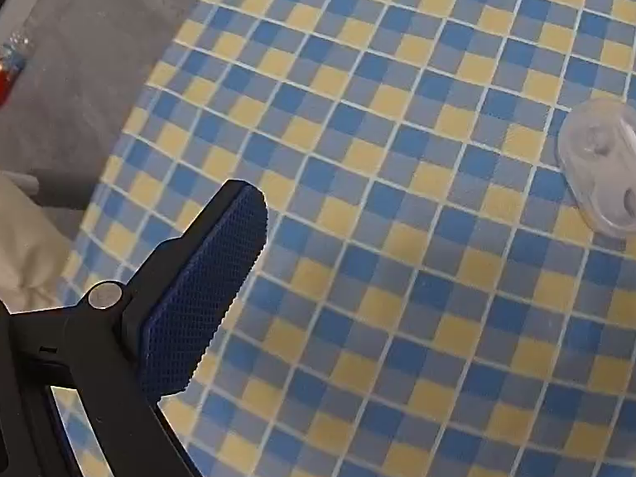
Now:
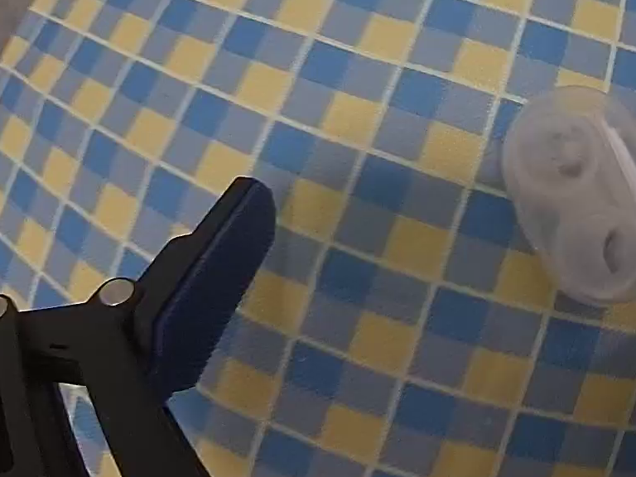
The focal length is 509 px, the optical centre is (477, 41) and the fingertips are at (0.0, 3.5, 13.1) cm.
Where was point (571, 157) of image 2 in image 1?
[602, 143]
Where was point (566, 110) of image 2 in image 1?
[597, 113]
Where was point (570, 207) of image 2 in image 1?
[602, 174]
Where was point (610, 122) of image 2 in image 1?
[627, 121]
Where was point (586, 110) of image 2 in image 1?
[611, 114]
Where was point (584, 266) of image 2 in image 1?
[611, 210]
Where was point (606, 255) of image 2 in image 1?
[625, 204]
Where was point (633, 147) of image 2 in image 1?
out of view
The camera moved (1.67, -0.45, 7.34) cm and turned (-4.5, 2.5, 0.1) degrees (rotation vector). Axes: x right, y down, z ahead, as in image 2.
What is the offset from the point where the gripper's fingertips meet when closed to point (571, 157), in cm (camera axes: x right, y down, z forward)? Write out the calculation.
Match in image 1: (602, 143)
Lens distortion: small
With the camera's turn undone = (602, 143) rotated by (4.5, -2.5, -0.1) degrees = (577, 101)
Shift in y = 101 − 157 = -56 px
Pixels from centre = 101 − 41 = 60 px
Depth = (focal length × move down − pixels from centre × move ahead) ÷ shift = (509 × (-0.45) − 60 × 7.34) ÷ (-56) = (-229.05 − 440.4) ÷ (-56) = -669.45 ÷ (-56) = 12.0 cm
Right of the camera = (x − centre x) × depth ÷ focal length = (571 − 477) × 12.0 ÷ 509 = 2.2 cm
Down from the camera = (y − centre y) × depth ÷ focal length = (157 − 41) × 12.0 ÷ 509 = 2.7 cm
Offset = (right, down, depth) − fingertips = (2.2, 2.7, 12.0) − (0.0, 3.5, 13.1) = (2.2, -0.8, -1.1) cm
If I closed now, would that point be between the fingertips? maybe
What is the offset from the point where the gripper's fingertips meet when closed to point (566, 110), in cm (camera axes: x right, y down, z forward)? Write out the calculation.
Match in image 1: (597, 113)
Lens distortion: small
With the camera's turn undone = (597, 113) rotated by (4.5, -2.5, -0.1) degrees = (573, 72)
Shift in y = 72 − 110 = -38 px
Pixels from centre = 72 − 41 = 31 px
Depth = (focal length × move down − pixels from centre × move ahead) ÷ shift = (509 × (-0.45) − 31 × 7.34) ÷ (-38) = (-229.05 − 227.54) ÷ (-38) = -456.59 ÷ (-38) = 12.0 cm
Right of the camera = (x − centre x) × depth ÷ focal length = (566 − 477) × 12.0 ÷ 509 = 2.1 cm
Down from the camera = (y − centre y) × depth ÷ focal length = (110 − 41) × 12.0 ÷ 509 = 1.6 cm
Offset = (right, down, depth) − fingertips = (2.1, 1.6, 12.0) − (0.0, 3.5, 13.1) = (2.1, -1.9, -1.1) cm
If I closed now, would that point be between the fingertips? no
